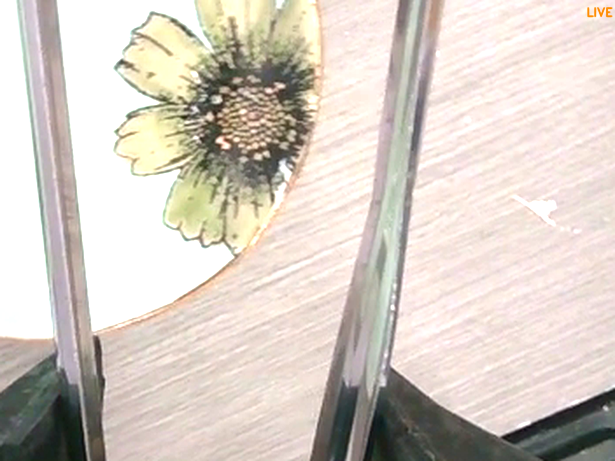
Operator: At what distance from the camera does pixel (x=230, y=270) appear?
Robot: 31 centimeters
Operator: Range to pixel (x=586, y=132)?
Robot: 33 centimeters
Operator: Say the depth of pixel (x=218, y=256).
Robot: 29 centimeters
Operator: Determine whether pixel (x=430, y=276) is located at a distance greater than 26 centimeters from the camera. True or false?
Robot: True
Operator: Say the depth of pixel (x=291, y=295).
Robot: 32 centimeters
